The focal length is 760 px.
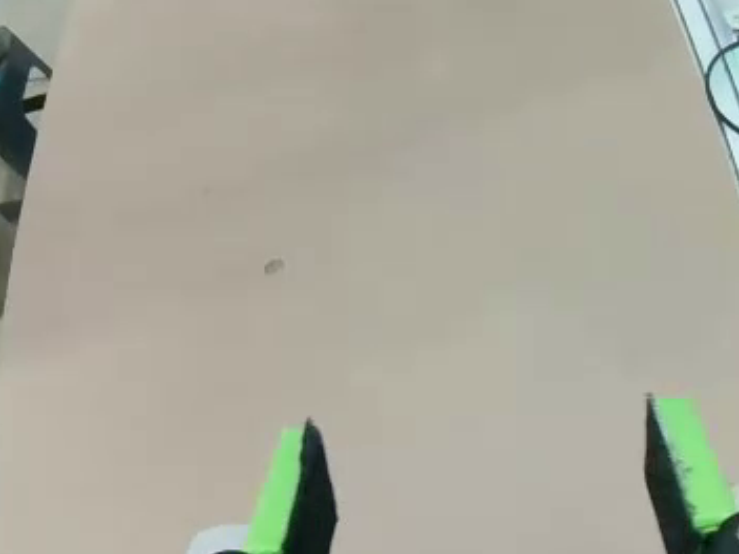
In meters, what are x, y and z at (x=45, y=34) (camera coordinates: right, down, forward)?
(-0.984, -0.710, 2.061)

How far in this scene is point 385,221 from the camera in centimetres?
56.6

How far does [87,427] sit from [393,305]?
24.7 cm

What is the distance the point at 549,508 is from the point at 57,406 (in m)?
0.367

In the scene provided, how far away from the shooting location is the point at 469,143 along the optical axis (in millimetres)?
581

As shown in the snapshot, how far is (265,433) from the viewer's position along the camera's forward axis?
0.514 meters

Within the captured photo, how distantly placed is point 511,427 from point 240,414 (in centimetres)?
18.6

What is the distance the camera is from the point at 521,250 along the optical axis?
1.760 feet

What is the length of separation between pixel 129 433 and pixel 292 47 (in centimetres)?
36.0

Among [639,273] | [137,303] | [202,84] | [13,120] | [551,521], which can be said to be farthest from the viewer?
[13,120]

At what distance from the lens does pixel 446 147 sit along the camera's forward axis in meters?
0.584

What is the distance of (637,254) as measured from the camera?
1.701 ft

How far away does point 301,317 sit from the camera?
1.787 feet

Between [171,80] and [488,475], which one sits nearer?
[488,475]

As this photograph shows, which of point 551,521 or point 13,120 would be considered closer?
point 551,521

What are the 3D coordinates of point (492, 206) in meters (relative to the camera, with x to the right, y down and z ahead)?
(0.091, -0.052, 0.554)

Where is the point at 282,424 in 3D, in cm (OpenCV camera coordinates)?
(-6.0, 10.2, 51.4)

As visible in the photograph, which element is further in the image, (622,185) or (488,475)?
(622,185)

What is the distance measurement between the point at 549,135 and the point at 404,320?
18.6 centimetres

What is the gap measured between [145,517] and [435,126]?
369 millimetres

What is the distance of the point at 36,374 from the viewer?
0.562m

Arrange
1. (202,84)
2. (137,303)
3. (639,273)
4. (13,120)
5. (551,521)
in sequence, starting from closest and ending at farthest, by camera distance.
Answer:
(551,521), (639,273), (137,303), (202,84), (13,120)

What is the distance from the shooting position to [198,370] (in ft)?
1.778
